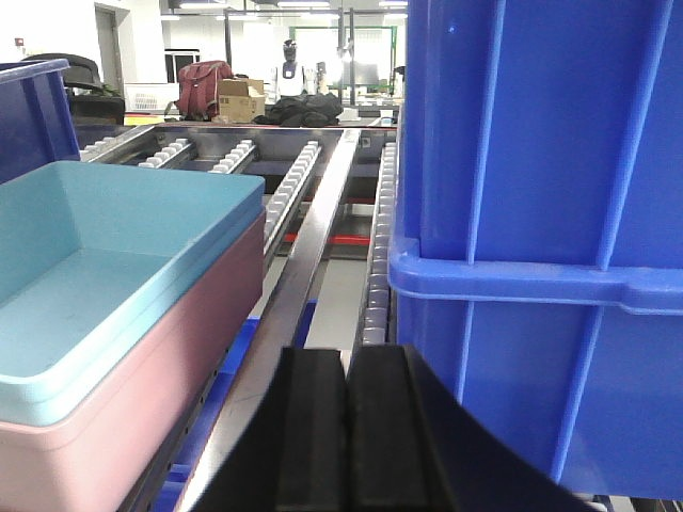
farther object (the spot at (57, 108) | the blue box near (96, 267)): The spot at (57, 108)
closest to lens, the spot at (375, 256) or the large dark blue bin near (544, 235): The large dark blue bin near (544, 235)
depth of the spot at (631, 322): 10.9 inches
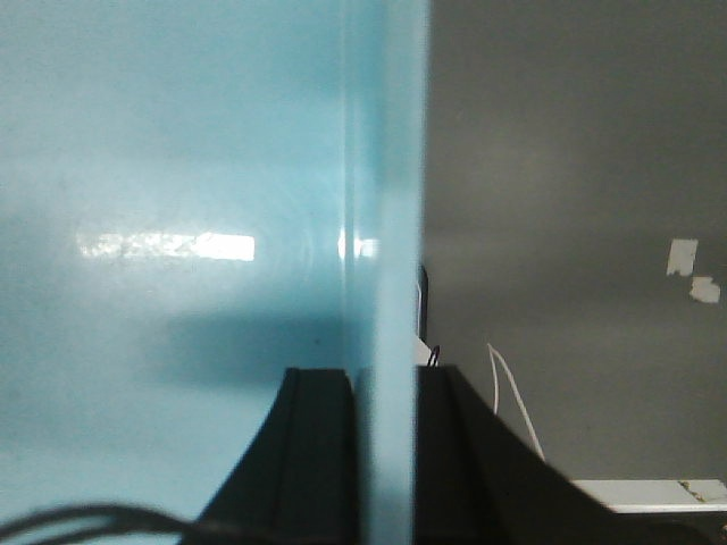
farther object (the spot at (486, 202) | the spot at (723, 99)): The spot at (486, 202)
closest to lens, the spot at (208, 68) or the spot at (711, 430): The spot at (208, 68)
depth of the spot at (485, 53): 40.4 inches
